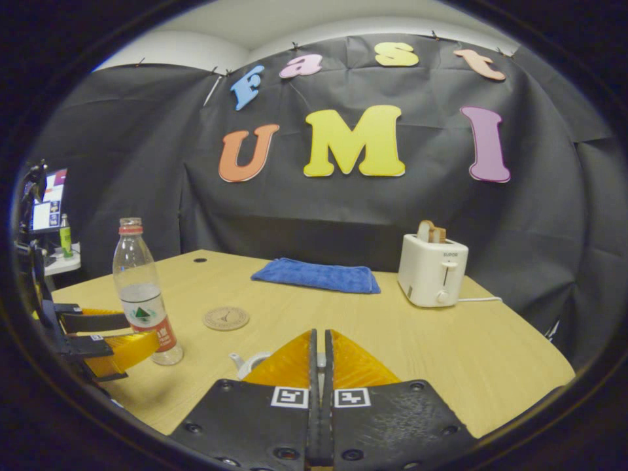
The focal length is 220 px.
Operator: Determine whether the round cork coaster at (226, 318) is located at a distance greater than 8in from the camera.
1) No 2) Yes
Robot: 2)
Operator: From the camera, how far is point (189, 150)?
1) 5in 2) 38in 3) 20in 4) 10in
Robot: 2)
Operator: Depth comparison between point (362, 135) and point (241, 161): which is farther?
1) point (362, 135) 2) point (241, 161)
Robot: 2)
Operator: What is the distance between point (455, 360) and point (184, 108), measured point to point?
1) 66in 2) 94in
Robot: 1)
Operator: How far is the round cork coaster at (226, 318) located from point (228, 372)?
1) 1in 2) 3in 3) 6in
Robot: 3)
Operator: How far is point (228, 372) from me, looking through this camera?
1) 8in 2) 5in 3) 3in
Robot: 1)
